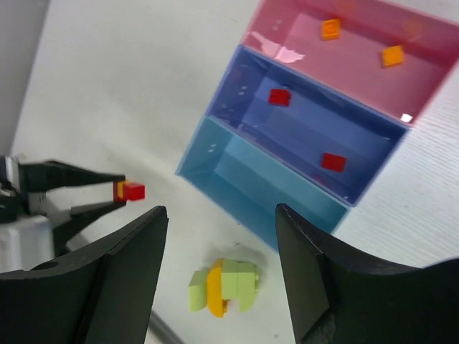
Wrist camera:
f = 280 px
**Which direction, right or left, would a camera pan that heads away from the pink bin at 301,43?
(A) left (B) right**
(A)

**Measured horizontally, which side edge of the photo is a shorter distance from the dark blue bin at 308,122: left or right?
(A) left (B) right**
(B)

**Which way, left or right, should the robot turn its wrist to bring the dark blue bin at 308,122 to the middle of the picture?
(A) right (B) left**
(A)

